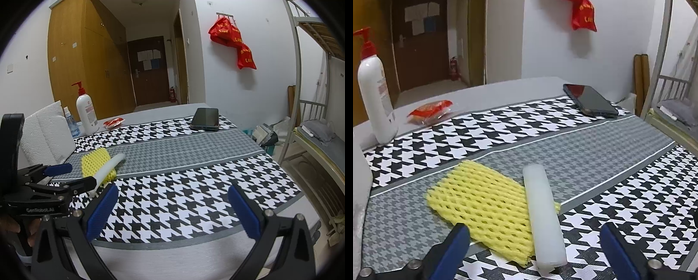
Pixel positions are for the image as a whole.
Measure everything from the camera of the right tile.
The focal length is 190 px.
From where the picture was taken, the phone @ (590,100) is about 38 centimetres away.
The segment joining the houndstooth tablecloth @ (595,149) and the phone @ (590,100) has a length of 16 centimetres.
The segment joining pixel (627,140) and pixel (579,179) has a length of 14 centimetres.
distance from the red packet @ (430,110) to the white foam tube @ (543,220) is roughly 27 centimetres
